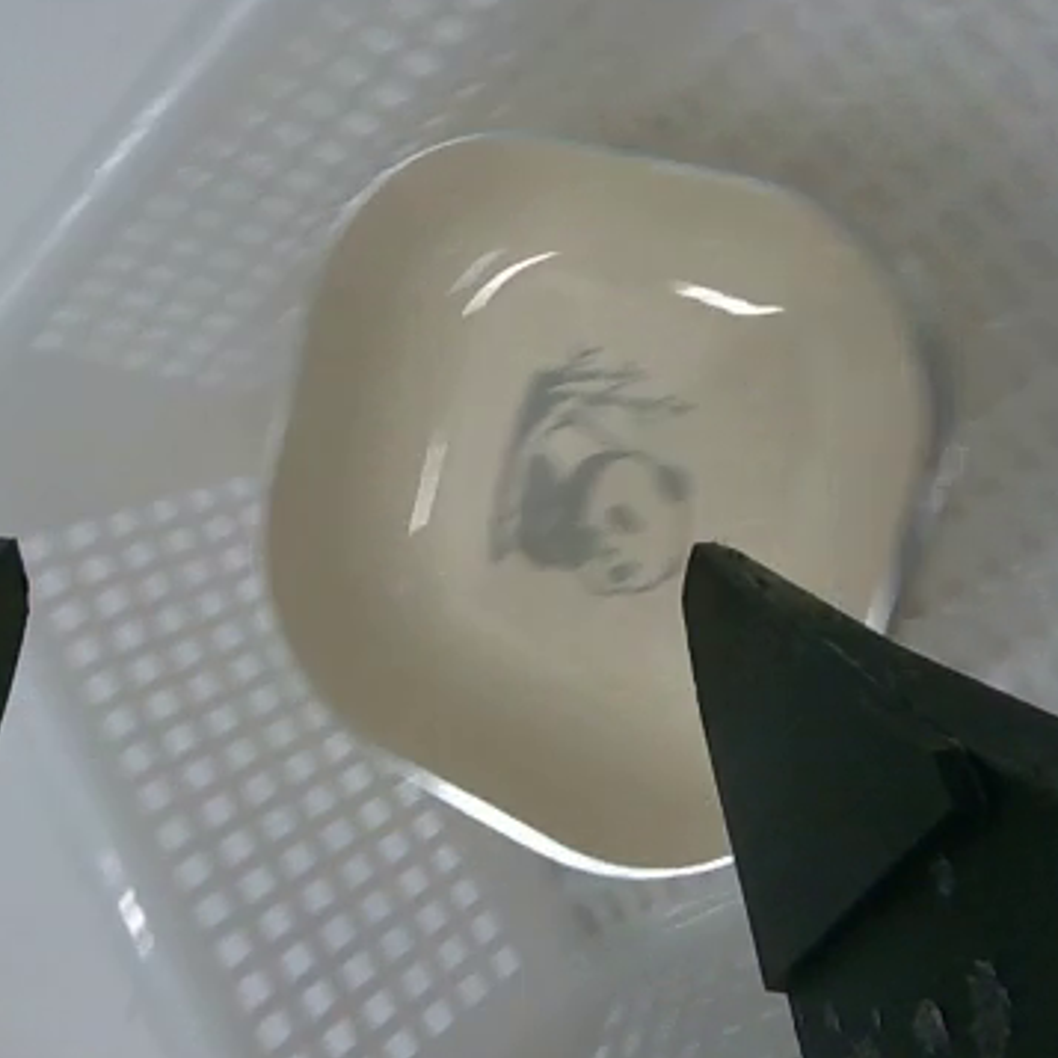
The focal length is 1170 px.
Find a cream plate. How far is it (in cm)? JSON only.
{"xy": [588, 363], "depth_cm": 28.8}
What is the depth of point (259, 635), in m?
0.333
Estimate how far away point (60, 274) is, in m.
0.283
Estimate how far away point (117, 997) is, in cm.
43.2
